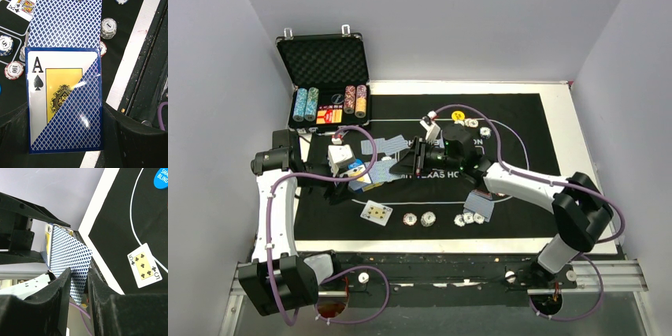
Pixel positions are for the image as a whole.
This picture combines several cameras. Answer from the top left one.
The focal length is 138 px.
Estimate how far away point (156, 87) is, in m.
0.351
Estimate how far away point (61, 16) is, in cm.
12.3
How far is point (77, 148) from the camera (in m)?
0.116
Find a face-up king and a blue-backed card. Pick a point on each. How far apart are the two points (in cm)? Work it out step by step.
Face-up king: at (22, 7), depth ≈ 34.2 cm
Blue-backed card: at (65, 24), depth ≈ 12.2 cm
Difference in the image plane ≈ 18.8 cm
Depth difference = 34.2 - 12.2 = 22.0 cm
Straight-line distance = √(difference in the image plane² + depth difference²) = √(18.8² + 22.0²) = 28.9 cm
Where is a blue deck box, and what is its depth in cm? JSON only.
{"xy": [65, 104], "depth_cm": 11.4}
